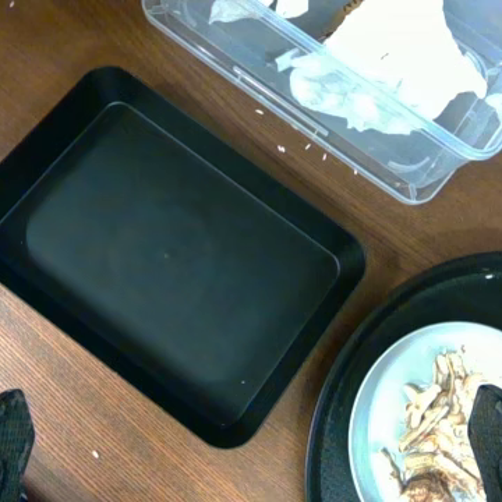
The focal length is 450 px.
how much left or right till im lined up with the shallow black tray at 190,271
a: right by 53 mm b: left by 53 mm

b

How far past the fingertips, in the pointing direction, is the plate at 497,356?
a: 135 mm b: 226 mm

b

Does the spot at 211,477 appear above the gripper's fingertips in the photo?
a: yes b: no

b

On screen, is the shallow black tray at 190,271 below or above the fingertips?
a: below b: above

b

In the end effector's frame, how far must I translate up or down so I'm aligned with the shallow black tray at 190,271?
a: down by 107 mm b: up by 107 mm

a

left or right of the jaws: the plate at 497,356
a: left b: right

b

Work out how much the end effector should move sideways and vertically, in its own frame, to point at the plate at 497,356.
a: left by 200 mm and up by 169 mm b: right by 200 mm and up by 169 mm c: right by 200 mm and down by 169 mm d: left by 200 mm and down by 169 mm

c

